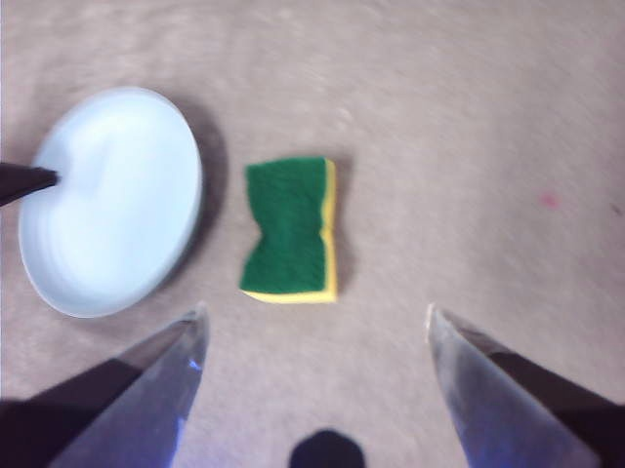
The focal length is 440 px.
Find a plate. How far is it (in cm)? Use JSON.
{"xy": [104, 234], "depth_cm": 40.2}
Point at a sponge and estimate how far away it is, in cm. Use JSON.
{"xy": [291, 192], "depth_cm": 31.2}
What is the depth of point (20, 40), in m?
0.529
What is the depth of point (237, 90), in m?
0.396
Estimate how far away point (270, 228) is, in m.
0.316
